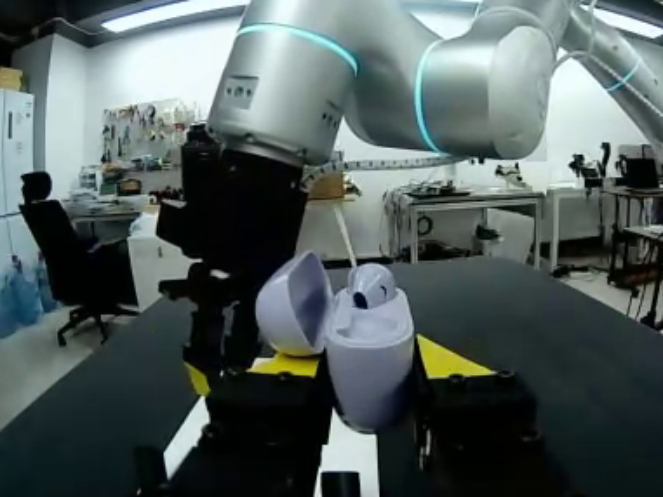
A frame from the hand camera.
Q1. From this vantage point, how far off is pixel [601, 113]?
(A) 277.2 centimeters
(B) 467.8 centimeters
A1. A

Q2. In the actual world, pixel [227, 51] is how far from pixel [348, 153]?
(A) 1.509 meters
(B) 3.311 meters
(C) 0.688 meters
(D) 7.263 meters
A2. A

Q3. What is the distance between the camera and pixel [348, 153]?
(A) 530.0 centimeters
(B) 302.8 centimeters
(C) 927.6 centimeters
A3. B

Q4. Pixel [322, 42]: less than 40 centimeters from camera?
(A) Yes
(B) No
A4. A

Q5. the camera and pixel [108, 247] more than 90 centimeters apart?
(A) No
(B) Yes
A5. B

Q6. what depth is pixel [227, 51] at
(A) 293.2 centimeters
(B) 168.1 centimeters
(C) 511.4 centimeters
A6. A

